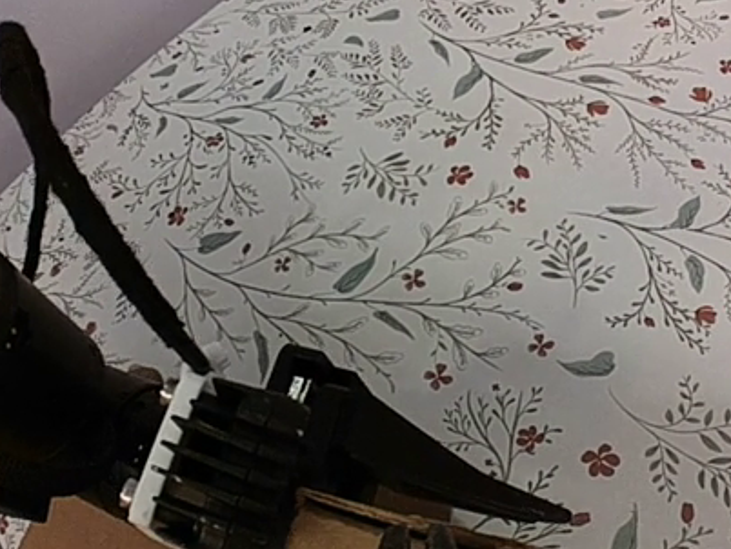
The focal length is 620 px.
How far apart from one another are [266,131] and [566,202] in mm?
237

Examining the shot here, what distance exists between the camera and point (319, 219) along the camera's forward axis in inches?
15.71

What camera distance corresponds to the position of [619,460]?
0.26m

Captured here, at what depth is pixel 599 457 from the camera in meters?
0.27

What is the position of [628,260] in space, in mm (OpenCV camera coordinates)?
(142, -6, 316)

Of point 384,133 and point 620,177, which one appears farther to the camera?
point 384,133

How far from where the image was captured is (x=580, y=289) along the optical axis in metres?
0.32

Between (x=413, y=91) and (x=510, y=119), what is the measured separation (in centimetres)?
8.1

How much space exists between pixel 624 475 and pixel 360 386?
5.52 inches

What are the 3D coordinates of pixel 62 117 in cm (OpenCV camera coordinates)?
(-33.5, -16.6, 61.2)

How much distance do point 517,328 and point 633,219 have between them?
95mm

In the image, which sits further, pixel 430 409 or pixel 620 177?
pixel 620 177

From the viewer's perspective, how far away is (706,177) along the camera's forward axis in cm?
32.7

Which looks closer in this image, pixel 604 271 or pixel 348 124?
pixel 604 271

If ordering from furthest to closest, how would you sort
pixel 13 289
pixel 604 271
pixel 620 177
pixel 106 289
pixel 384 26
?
pixel 384 26 > pixel 106 289 > pixel 620 177 > pixel 604 271 > pixel 13 289

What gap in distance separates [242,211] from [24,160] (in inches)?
13.72

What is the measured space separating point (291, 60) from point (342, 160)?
14.7cm

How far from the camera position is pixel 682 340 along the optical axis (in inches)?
11.11

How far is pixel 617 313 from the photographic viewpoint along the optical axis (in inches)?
11.90

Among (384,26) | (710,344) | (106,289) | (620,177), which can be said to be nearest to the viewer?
(710,344)

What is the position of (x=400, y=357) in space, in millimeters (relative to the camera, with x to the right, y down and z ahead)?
(19, 44, 327)

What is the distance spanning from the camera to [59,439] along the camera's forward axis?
6.97 inches

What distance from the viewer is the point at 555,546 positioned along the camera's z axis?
0.25 meters
